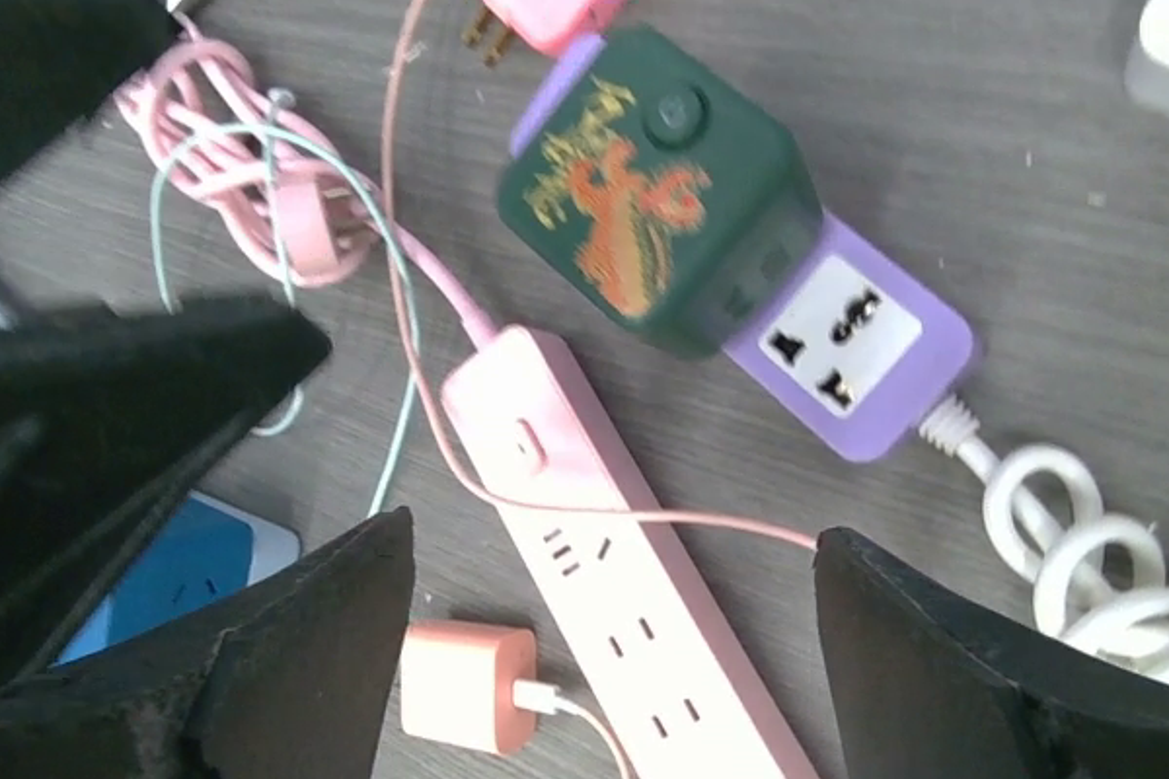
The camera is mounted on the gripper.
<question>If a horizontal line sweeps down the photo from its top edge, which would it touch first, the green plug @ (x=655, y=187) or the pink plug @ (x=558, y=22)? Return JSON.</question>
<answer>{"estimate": "the pink plug"}</answer>
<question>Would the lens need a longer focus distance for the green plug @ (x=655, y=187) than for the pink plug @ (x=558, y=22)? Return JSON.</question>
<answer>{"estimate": "no"}</answer>
